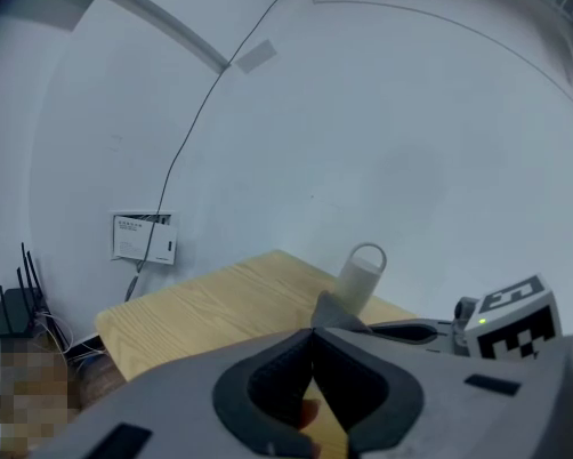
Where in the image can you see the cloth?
(331, 312)

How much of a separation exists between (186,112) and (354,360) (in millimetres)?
988

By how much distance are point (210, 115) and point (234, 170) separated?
0.369 meters

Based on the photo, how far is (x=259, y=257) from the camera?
57.7 centimetres

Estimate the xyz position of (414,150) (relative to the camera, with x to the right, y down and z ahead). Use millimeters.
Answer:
(429, -282, 469)

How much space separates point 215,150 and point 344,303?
35.93 inches

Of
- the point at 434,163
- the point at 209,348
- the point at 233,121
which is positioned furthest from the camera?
the point at 233,121

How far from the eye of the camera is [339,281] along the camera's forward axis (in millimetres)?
241

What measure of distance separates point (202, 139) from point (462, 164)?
1163 millimetres

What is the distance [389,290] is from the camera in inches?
21.11

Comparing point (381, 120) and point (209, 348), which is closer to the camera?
point (209, 348)

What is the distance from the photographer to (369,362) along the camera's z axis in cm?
5.5

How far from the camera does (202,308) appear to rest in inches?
10.93

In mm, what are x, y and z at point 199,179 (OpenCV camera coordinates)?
(-471, -268, 881)

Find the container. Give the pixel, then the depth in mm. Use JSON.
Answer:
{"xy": [363, 273], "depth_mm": 214}

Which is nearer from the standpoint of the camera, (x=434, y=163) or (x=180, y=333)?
(x=180, y=333)

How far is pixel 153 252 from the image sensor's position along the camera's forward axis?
2.297ft

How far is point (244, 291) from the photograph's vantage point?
37.0 centimetres

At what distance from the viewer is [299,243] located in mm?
674
